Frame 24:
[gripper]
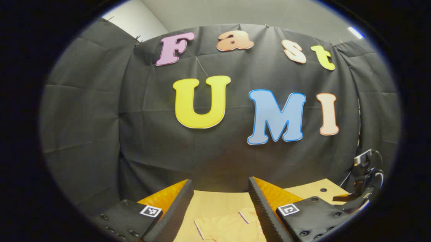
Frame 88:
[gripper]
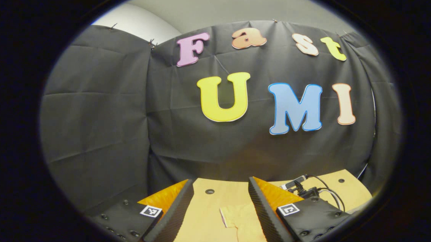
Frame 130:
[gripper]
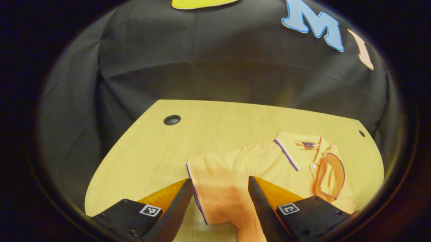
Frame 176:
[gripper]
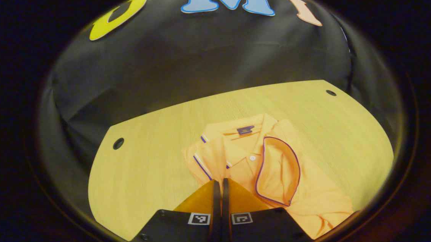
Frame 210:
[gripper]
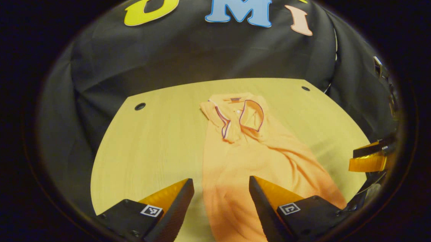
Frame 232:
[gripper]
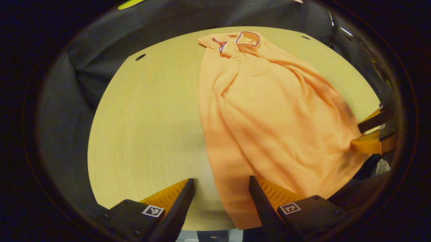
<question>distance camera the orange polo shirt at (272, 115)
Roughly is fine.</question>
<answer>170 mm</answer>
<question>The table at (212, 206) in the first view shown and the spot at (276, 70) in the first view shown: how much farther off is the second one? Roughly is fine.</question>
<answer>131 mm</answer>
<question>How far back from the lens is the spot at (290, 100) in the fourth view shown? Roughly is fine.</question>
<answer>335 mm</answer>
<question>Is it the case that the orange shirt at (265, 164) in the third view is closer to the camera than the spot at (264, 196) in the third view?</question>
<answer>no</answer>
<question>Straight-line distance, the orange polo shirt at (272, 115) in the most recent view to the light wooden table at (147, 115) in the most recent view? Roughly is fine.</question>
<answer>225 mm</answer>
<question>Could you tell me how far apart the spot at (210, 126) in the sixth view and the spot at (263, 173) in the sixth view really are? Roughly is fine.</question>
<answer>104 mm</answer>
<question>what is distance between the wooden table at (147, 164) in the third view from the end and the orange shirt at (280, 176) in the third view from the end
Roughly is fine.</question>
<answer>270 mm</answer>
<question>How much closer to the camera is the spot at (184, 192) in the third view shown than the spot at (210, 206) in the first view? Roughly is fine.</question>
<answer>388 mm</answer>
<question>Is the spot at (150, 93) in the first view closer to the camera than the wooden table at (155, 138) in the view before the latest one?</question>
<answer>no</answer>
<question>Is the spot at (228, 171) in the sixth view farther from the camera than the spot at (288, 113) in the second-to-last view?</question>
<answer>no</answer>
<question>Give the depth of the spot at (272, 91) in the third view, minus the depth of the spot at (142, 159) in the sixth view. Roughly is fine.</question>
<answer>236 mm</answer>
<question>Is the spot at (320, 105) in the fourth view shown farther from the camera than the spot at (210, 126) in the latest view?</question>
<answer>yes</answer>
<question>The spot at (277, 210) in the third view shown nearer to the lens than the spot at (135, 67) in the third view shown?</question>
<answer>yes</answer>
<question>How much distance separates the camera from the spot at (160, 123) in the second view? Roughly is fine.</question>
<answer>865 mm</answer>
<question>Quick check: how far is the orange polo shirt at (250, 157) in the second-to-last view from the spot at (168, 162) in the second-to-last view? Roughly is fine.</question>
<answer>191 mm</answer>
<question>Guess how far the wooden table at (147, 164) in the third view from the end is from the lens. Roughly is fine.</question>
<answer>230 mm</answer>
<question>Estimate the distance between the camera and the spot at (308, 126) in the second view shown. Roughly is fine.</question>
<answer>573 mm</answer>
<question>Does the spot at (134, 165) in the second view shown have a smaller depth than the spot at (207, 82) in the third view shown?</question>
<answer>no</answer>
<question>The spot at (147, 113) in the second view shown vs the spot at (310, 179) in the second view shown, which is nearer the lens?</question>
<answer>the spot at (310, 179) in the second view shown</answer>
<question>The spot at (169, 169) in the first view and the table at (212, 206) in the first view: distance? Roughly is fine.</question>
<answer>359 mm</answer>
